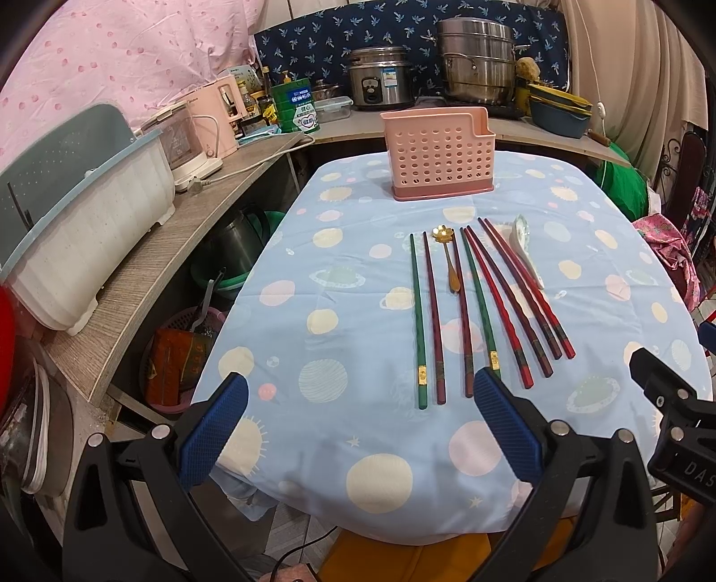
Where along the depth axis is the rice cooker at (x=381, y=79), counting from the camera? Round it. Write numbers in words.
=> Seventy-six centimetres.
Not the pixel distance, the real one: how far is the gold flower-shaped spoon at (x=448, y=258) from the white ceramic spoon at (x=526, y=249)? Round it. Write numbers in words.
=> Twelve centimetres.
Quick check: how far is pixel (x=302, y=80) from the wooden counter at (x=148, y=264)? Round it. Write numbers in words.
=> Sixty-seven centimetres.
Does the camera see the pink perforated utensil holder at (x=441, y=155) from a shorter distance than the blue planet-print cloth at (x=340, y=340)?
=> No.
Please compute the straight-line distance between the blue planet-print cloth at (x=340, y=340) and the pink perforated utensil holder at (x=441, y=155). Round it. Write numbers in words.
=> Thirty-two centimetres.
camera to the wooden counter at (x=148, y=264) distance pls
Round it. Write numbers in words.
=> Thirty-four centimetres.
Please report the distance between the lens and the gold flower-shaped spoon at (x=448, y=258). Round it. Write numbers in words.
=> Thirty-three centimetres.
